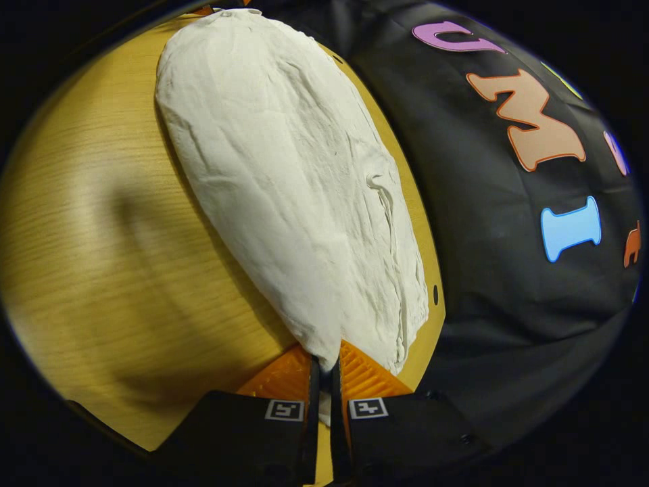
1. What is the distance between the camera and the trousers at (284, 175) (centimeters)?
The estimated depth of the trousers at (284, 175) from the camera is 13.8 cm.
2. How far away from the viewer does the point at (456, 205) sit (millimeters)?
In camera coordinates, the point at (456, 205) has a depth of 540 mm.
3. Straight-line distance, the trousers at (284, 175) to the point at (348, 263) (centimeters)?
distance from the trousers at (284, 175) to the point at (348, 263) is roughly 9.4 cm
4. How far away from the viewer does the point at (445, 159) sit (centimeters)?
Measured from the camera, the point at (445, 159) is 53.0 cm away.
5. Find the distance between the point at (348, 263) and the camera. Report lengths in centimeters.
The z-distance from the camera to the point at (348, 263) is 17.7 cm.
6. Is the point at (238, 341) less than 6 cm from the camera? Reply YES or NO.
NO
